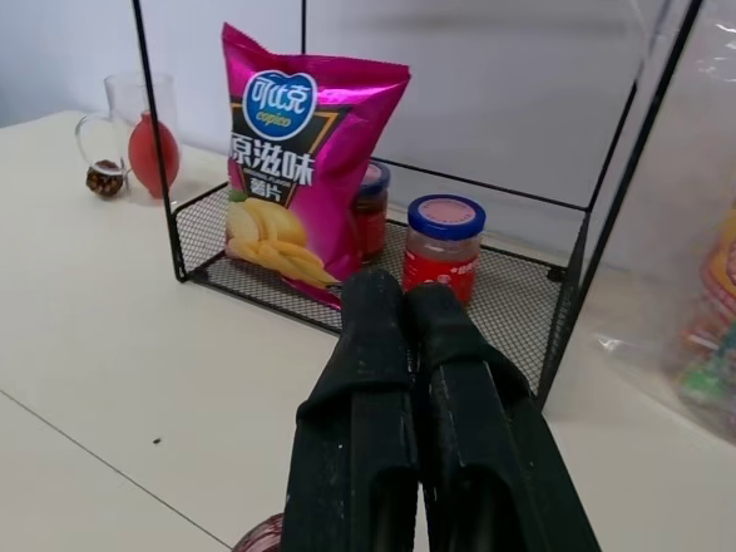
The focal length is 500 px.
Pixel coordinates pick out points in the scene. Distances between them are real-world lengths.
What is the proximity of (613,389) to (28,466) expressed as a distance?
36.1 cm

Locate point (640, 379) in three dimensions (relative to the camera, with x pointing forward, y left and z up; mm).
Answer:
(356, -191, -73)

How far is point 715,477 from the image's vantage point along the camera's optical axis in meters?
0.293

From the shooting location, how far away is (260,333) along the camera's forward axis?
1.198ft

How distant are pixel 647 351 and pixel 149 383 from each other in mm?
347

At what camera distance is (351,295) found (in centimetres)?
9.1

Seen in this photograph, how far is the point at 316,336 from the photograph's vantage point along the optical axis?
14.37 inches

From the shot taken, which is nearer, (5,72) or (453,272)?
(453,272)

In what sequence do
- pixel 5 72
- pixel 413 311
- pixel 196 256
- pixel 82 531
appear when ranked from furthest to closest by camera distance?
pixel 5 72 → pixel 196 256 → pixel 82 531 → pixel 413 311

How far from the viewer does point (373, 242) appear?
434 millimetres

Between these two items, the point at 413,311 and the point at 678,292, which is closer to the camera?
the point at 413,311

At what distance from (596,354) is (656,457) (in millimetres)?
87

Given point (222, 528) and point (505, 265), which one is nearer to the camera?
point (222, 528)

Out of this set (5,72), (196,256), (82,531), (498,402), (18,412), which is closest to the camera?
(498,402)

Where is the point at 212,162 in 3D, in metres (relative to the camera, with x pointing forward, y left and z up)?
(0.624, 0.198, 0.144)

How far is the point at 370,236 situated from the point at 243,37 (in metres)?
0.183

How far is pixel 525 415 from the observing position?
0.069 m

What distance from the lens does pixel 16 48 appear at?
757 millimetres

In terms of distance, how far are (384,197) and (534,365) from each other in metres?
0.177

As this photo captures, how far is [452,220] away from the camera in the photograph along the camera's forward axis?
360 mm

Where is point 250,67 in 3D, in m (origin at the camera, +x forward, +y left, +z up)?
(0.327, 0.079, 0.139)

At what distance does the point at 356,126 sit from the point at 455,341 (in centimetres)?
26.1

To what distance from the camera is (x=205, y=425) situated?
29.2cm
